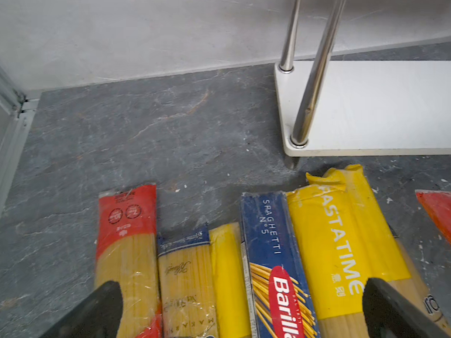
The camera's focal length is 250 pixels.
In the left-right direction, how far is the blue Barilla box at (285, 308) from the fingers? 4.6 cm to the right, approximately.
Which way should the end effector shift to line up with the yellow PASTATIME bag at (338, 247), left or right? From what I can see, right.
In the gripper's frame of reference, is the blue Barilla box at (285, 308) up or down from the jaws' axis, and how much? The up/down move of the end effector in its own frame that lines it up with the blue Barilla box at (285, 308) is 16.5 cm down.
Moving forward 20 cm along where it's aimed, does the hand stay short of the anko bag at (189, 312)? no
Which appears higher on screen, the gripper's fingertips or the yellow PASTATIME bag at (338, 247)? The yellow PASTATIME bag at (338, 247) is higher in the camera image.
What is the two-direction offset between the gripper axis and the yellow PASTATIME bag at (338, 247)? To center the yellow PASTATIME bag at (338, 247) on the tool axis, the gripper moves 11.5 cm to the right and 13.6 cm down.
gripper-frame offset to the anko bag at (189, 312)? The fingertips will meet the anko bag at (189, 312) after a gripper-frame move of 6.0 cm to the left, 19.2 cm down and 11.8 cm forward.
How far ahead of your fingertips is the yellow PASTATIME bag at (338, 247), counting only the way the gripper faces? That'd be 15.3 cm.
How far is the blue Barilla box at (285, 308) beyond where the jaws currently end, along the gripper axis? 10.4 cm in the pointing direction.
